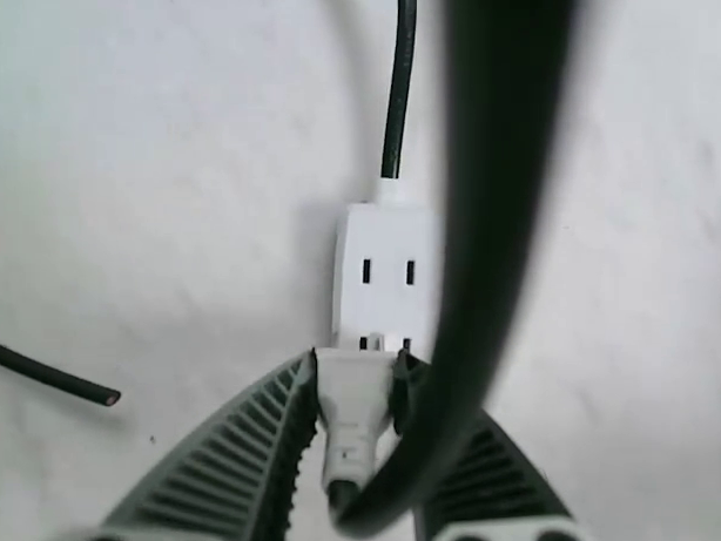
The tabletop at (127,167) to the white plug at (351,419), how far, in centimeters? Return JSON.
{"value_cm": 9.4}
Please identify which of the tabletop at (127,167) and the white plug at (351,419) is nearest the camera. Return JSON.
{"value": "white plug"}
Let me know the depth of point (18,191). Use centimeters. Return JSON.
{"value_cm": 14.8}
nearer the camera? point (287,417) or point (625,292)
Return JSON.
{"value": "point (287,417)"}
